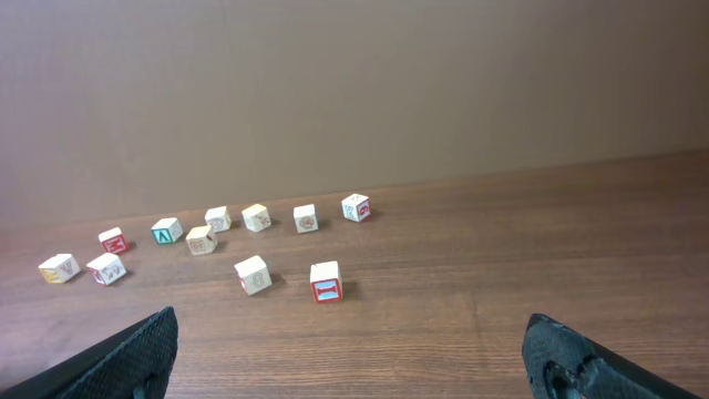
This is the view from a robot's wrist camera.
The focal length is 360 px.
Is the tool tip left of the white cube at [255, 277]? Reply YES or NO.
NO.
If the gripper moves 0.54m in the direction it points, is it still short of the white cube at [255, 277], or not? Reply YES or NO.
NO.
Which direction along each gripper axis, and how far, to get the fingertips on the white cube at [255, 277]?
0.111m left / 0.182m down / 0.264m forward.
